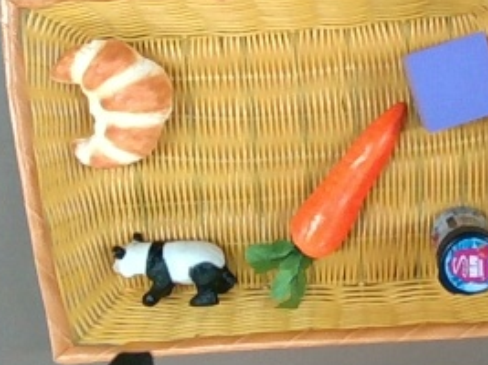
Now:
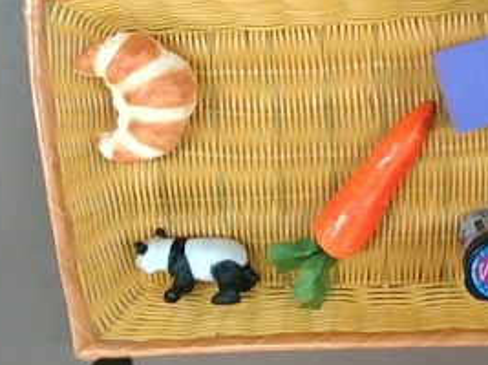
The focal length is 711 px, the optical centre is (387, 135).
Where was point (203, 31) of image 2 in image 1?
[178, 38]
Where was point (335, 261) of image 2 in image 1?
[311, 261]
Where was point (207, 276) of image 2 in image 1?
[185, 279]
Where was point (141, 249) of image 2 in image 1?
[119, 253]
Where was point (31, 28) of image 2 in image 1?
[7, 36]
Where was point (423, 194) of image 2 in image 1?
[396, 193]
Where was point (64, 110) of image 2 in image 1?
[41, 117]
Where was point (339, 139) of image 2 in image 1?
[313, 141]
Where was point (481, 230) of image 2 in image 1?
[453, 227]
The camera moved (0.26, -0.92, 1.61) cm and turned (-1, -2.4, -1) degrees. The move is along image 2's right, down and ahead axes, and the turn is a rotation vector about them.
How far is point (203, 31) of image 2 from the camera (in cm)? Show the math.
In image 1: (178, 38)
Lens distortion: small
With the camera's turn undone = (178, 38) rotated by (1, 2.4, 1) degrees = (211, 23)
Shift in x = 211 − 203 = 8 px, too small to triangulate
Depth ≈ 56.6 cm
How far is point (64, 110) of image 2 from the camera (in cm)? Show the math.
In image 1: (41, 117)
Lens distortion: small
With the camera's turn undone = (41, 117) rotated by (1, 2.4, 1) degrees = (77, 99)
Shift in x = 77 − 64 = 13 px
Pixels from centre = 77 − 387 = -310 px
Depth = (focal length × move right − pixels from centre × move ahead) ÷ shift = (711 × 0.26 − (-310) × 1.61) ÷ 13 = (184.86 − (-499.1)) ÷ 13 = 683.96 ÷ 13 = 52.6 cm
